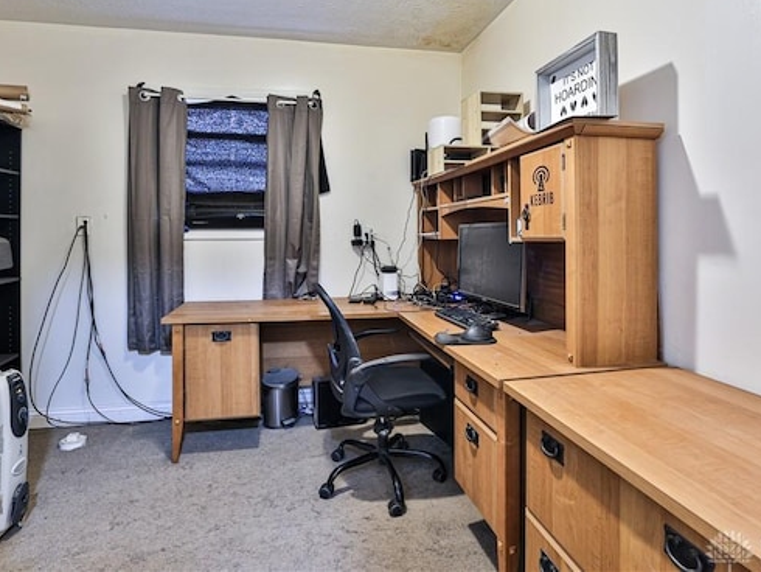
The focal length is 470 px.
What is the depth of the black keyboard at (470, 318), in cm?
227.5
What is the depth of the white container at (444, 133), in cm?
295.3
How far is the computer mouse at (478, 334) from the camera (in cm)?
187.0
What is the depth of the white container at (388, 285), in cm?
323.2
